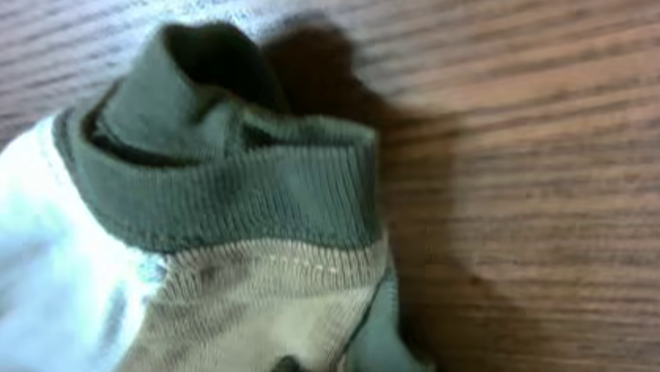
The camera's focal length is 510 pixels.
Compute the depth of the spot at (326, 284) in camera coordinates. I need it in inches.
3.3 in
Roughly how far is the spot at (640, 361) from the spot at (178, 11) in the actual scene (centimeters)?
10.0 cm
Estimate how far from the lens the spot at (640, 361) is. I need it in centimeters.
7.7 cm
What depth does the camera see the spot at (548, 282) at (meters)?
0.080 m
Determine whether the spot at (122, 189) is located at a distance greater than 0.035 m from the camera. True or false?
true
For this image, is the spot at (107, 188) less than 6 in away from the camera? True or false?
true
